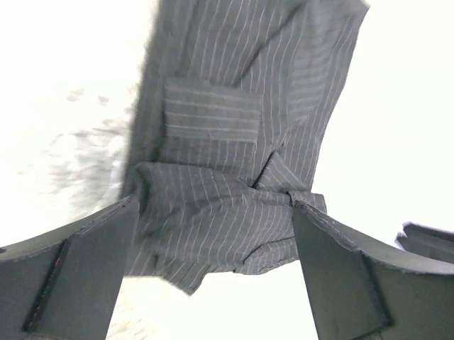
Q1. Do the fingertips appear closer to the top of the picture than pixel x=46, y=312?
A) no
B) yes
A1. B) yes

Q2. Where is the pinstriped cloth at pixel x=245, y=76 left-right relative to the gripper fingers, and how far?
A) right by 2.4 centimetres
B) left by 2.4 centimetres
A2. A) right by 2.4 centimetres

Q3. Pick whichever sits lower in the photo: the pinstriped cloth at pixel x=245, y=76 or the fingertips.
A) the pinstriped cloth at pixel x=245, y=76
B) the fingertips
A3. B) the fingertips

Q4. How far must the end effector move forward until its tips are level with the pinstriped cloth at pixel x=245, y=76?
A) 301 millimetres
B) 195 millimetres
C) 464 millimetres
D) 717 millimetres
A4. B) 195 millimetres

